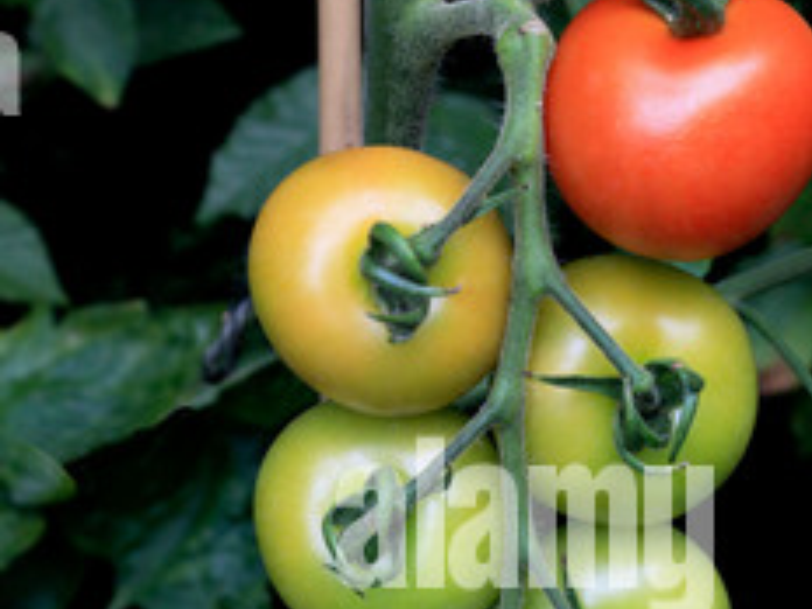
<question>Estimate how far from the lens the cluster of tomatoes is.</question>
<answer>approx. 41.7 cm</answer>
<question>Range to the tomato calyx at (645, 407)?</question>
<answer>approx. 39.8 cm</answer>
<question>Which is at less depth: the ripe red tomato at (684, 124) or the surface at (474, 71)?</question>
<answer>the ripe red tomato at (684, 124)</answer>
